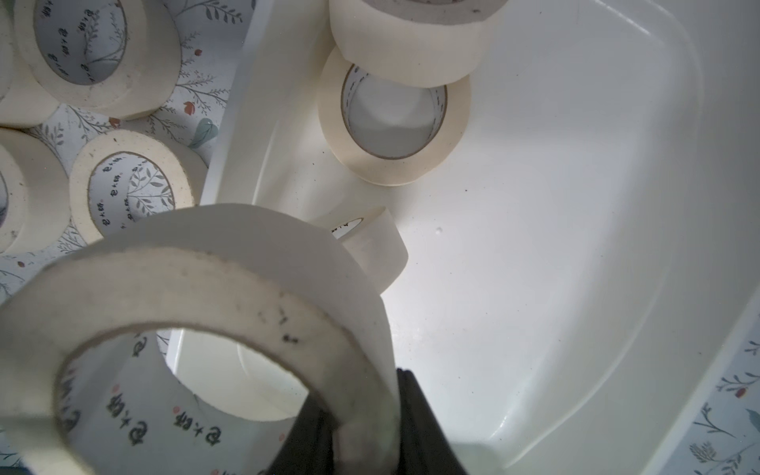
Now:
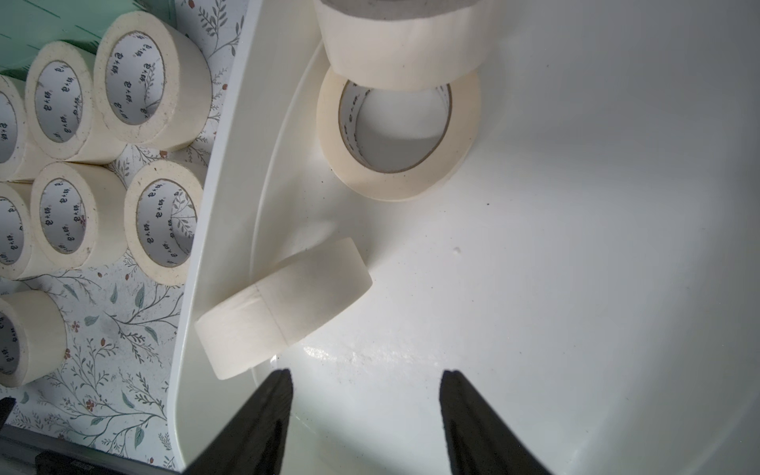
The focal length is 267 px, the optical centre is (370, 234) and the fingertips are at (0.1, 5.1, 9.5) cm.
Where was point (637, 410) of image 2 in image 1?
[566, 347]
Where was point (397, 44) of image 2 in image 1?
[417, 44]
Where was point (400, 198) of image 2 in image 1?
[399, 182]
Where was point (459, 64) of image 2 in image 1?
[463, 68]
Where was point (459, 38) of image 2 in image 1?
[469, 45]
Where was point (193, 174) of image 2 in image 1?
[168, 148]
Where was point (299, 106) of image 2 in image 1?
[297, 86]
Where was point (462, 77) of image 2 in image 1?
[461, 79]
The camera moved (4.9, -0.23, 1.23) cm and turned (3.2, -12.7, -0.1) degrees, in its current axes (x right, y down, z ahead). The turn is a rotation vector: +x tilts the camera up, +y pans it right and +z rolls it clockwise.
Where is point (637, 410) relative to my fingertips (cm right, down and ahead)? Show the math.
In image 1: (566, 347)
Lens distortion: small
Without the rotation = (566, 347) rotated by (-3.2, 12.7, 0.1) degrees = (685, 395)
Disparity in x = 685 - 637 = 48 px
Pixels from centre = 685 - 370 = 315 px
Depth = (focal length * move right - pixels from centre * move ahead) / disparity = (267 * 4.9 - 315 * 1.23) / 48 = (1308.3 - 387.45) / 48 = 920.85 / 48 = 19.2 cm
Right of the camera ≈ 19.3 cm
Down from the camera ≈ 11.9 cm
From the fingertips = (right, down, depth) - fingertips = (19.3, 11.9, 19.2) - (0.1, 5.1, 9.5) = (19.2, 6.8, 9.7) cm
Would closing now pinch that exact spot? no
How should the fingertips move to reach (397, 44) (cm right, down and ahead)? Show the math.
In image 1: (417, 44)
Lens distortion: small
Without the rotation = (417, 44) rotated by (-3.2, 12.7, 0.1) degrees = (479, 54)
Disparity in x = 479 - 397 = 82 px
Pixels from centre = 479 - 370 = 109 px
Depth = (focal length * move right - pixels from centre * move ahead) / disparity = (267 * 4.9 - 109 * 1.23) / 82 = (1308.3 - 134.07) / 82 = 1174.23 / 82 = 14.3 cm
Right of the camera ≈ 1.5 cm
Down from the camera ≈ -9.5 cm
From the fingertips = (right, down, depth) - fingertips = (1.5, -9.5, 14.3) - (0.1, 5.1, 9.5) = (1.4, -14.6, 4.8) cm
Would closing now pinch that exact spot? no
